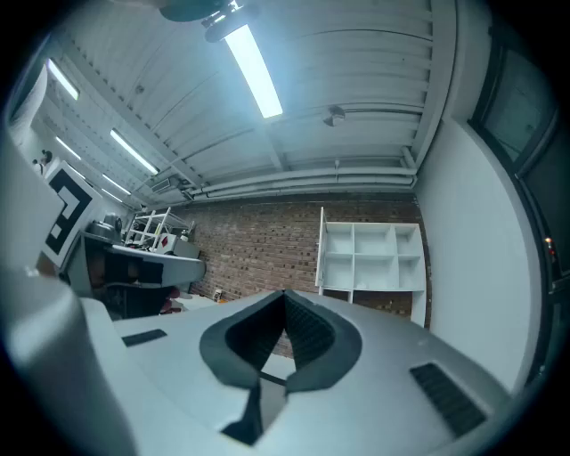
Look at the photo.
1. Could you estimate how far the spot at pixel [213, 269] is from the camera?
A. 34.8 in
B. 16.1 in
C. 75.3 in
C
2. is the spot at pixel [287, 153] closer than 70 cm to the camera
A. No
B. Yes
A
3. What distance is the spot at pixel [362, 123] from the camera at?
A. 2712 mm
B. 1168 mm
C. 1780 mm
B
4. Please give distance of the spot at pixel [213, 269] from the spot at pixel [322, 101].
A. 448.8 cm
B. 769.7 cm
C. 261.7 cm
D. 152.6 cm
C
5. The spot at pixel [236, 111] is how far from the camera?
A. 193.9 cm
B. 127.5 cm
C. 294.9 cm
B
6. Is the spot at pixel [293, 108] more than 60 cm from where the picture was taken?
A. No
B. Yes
B
